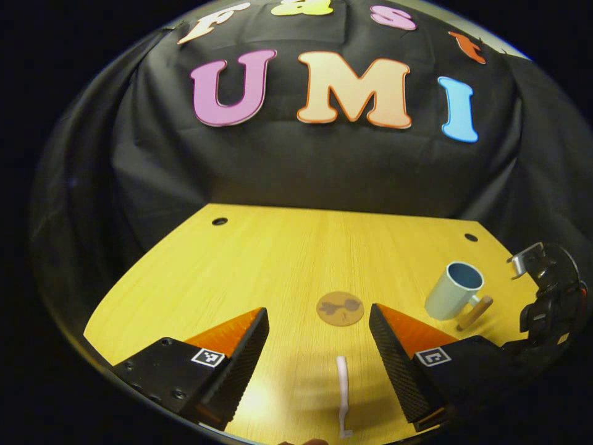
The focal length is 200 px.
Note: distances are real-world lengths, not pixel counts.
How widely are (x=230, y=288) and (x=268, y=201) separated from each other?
42.8cm

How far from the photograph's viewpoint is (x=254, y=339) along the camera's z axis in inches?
3.99

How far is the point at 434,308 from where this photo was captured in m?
0.239

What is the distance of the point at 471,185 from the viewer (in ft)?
1.655

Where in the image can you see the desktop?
(272,259)

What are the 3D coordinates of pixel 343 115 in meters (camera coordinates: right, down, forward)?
(0.126, -0.357, 0.491)

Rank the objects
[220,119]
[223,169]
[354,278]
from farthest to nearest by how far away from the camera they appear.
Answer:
[223,169], [220,119], [354,278]

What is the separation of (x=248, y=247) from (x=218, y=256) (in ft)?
0.265

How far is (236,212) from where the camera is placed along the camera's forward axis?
2.223 feet

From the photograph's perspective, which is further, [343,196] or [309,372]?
[343,196]

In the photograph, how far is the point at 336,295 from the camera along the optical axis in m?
0.323

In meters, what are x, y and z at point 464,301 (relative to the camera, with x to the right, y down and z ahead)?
(0.251, 0.138, 0.194)

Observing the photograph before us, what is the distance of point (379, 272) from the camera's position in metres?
0.376

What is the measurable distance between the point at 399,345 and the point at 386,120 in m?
0.623

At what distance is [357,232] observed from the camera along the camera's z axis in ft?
1.778

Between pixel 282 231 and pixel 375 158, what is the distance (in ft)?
1.251

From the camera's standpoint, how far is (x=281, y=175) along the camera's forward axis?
2.104 ft

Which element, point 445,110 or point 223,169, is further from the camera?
point 223,169

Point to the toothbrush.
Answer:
[343,392]
